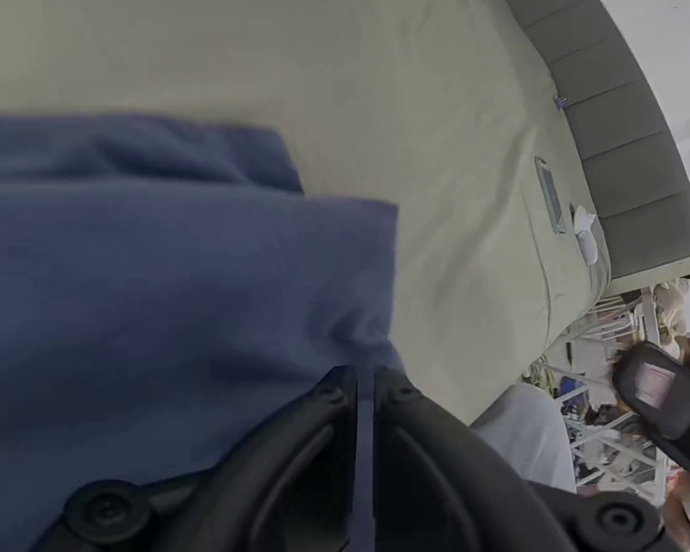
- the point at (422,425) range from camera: 3.2in.
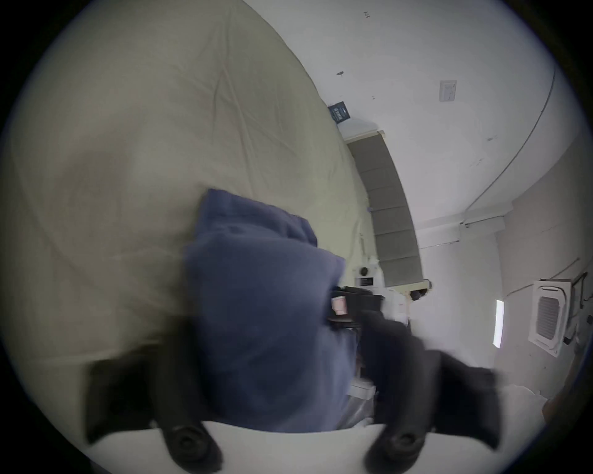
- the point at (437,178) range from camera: 73.6in.
